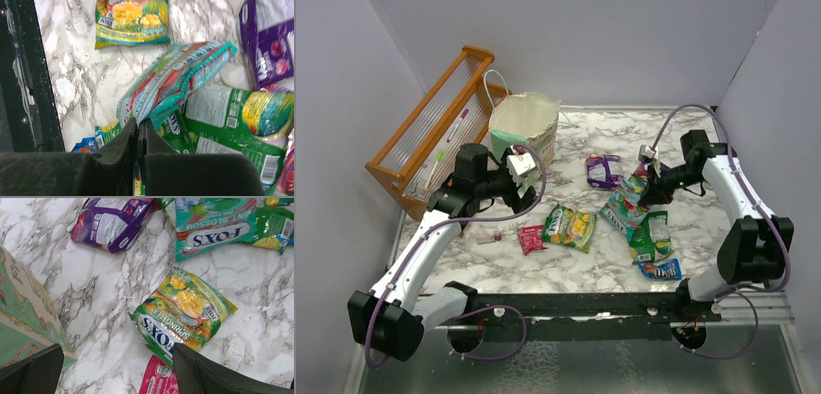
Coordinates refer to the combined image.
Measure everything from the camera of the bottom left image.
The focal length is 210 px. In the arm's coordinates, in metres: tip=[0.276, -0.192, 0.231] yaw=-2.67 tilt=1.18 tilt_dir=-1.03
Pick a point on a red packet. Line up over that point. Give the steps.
Red packet: at (159, 388)
Spot straight below the gripper: (140, 369)
Gap right in the picture: about 0.031 m
Gap up in the picture: about -0.032 m
Picture right, in the arm's axes = (cos(yaw), sin(yaw)) = (cos(-2.67), sin(-2.67)) = (-0.891, -0.454)
Picture up, in the arm's axes = (-sin(yaw), cos(yaw)) = (0.454, -0.891)
Move = gap right * picture right + gap up * picture up = 0.031 * (-0.891, -0.454) + (-0.032) * (0.454, -0.891) = (-0.042, 0.014) m
Goal = tip + move = (0.276, -0.192) + (-0.042, 0.014) = (0.234, -0.178) m
Length of the move = sqrt((-0.042)^2 + 0.014^2) = 0.044 m
Already lined up (within 0.02 m)? 0.044 >= 0.02, so no
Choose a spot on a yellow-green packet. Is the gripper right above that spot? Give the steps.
Yellow-green packet: at (183, 314)
Spot straight below the gripper: (140, 369)
Gap right in the picture: about 0.074 m
Gap up in the picture: about 0.084 m
Picture right, in the arm's axes = (cos(yaw), sin(yaw)) = (cos(-2.67), sin(-2.67)) = (-0.891, -0.454)
Picture up, in the arm's axes = (-sin(yaw), cos(yaw)) = (0.454, -0.891)
Move = gap right * picture right + gap up * picture up = 0.074 * (-0.891, -0.454) + 0.084 * (0.454, -0.891) = (-0.028, -0.108) m
Goal = tip + move = (0.276, -0.192) + (-0.028, -0.108) = (0.248, -0.300) m
Length of the move = sqrt((-0.028)^2 + (-0.108)^2) = 0.112 m
Lined up (within 0.02 m)? 0.112 >= 0.02, so no
